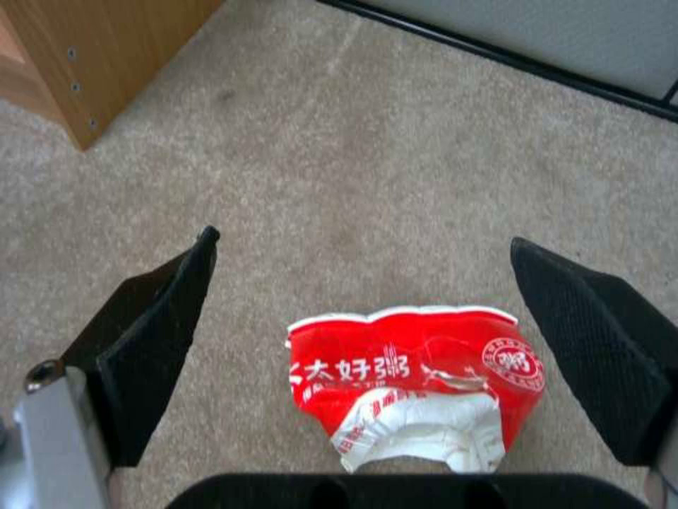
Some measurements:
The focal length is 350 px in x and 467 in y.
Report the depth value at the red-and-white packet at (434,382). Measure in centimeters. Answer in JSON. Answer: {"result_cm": 19.3}
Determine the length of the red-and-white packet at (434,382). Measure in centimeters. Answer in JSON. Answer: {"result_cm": 14.2}
